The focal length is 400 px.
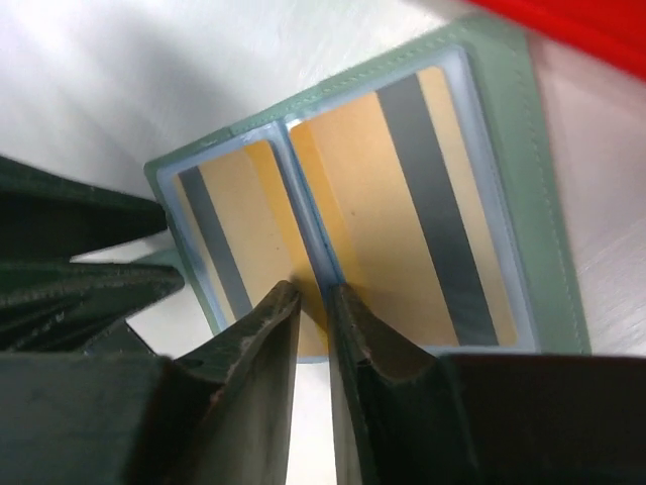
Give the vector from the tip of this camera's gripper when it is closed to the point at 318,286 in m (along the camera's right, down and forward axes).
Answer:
(0.000, -0.002, 0.009)

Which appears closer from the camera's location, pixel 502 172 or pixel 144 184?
pixel 502 172

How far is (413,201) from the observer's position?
129 mm

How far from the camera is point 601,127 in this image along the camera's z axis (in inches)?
3.88

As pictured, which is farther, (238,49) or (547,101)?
(238,49)

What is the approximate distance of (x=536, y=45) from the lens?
9.8cm

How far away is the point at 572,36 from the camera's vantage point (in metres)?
0.092

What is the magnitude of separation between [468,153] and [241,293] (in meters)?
0.114

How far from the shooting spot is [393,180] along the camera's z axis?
129mm

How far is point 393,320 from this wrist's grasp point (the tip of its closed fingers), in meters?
0.030

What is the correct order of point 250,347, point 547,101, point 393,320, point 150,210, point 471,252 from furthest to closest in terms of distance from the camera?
point 150,210
point 393,320
point 471,252
point 547,101
point 250,347

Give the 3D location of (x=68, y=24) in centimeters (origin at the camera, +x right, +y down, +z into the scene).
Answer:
(-11.3, -9.7, 16.9)

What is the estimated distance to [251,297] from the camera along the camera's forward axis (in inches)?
6.97

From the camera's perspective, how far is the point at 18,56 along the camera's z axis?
0.192 meters

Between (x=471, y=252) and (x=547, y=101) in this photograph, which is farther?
(x=471, y=252)

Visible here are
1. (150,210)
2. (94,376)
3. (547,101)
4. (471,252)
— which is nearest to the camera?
(94,376)

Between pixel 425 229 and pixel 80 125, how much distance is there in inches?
6.88

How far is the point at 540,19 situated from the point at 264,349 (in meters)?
0.100

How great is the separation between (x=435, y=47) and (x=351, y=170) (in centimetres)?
4.5

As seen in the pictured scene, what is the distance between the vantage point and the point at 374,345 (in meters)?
0.083

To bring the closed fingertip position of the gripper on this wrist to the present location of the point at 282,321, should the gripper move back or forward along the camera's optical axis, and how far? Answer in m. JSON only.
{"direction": "back", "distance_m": 0.052}

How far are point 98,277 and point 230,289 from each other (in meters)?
0.059

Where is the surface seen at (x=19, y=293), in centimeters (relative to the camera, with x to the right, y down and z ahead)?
(-9.3, 1.4, 11.8)

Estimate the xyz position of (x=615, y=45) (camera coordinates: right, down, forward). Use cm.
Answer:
(6.6, -4.6, 8.8)

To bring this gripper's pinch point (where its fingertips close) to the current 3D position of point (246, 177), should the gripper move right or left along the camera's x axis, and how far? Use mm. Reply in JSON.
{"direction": "left", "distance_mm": 28}

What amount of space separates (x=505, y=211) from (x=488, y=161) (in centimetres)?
1.6

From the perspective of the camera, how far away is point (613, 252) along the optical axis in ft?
0.354
